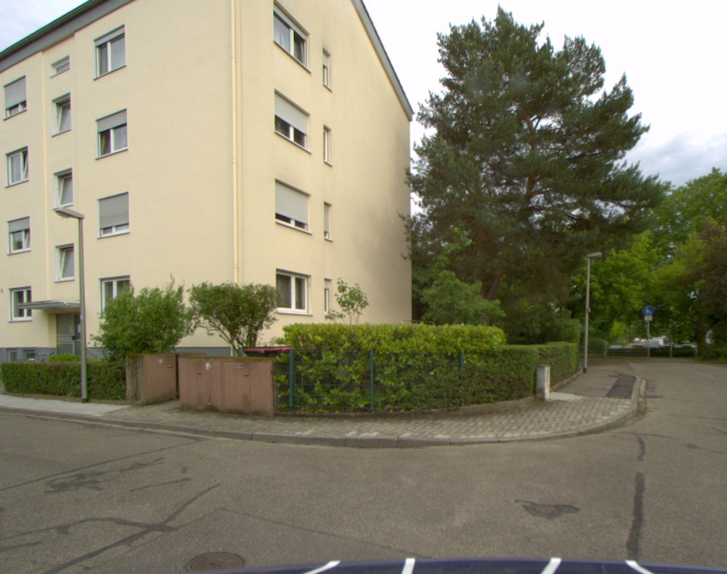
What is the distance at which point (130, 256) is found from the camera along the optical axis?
15.4 meters

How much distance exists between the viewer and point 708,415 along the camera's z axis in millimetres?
8211

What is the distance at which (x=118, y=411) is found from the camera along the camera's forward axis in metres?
10.1

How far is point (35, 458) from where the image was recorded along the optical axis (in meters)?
6.45

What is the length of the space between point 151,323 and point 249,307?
311 centimetres

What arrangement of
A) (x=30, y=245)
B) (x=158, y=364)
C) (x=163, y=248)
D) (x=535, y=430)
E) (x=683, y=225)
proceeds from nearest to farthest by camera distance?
1. (x=535, y=430)
2. (x=158, y=364)
3. (x=163, y=248)
4. (x=30, y=245)
5. (x=683, y=225)

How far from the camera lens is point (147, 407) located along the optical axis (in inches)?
391

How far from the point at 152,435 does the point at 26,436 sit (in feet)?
7.50

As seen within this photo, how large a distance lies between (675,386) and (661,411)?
225 inches

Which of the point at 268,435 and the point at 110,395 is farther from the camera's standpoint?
the point at 110,395

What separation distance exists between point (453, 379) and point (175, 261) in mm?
9987

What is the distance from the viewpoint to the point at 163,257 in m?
14.5

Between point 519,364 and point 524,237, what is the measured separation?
359 inches

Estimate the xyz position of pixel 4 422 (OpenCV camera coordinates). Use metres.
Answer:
(-7.67, 2.99, 9.93)

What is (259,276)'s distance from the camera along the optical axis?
13144mm

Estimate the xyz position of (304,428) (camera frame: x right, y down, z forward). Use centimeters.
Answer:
(-102, 252, 752)

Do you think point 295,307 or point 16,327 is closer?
point 295,307

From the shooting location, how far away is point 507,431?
700 centimetres

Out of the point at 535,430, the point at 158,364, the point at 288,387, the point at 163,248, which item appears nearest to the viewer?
the point at 535,430

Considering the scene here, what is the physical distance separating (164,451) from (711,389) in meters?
15.1

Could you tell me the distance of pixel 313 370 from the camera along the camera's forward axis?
7813mm

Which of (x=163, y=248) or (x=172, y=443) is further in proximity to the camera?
(x=163, y=248)

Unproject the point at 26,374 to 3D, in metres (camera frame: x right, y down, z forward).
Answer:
(-8.78, 2.39, 12.23)
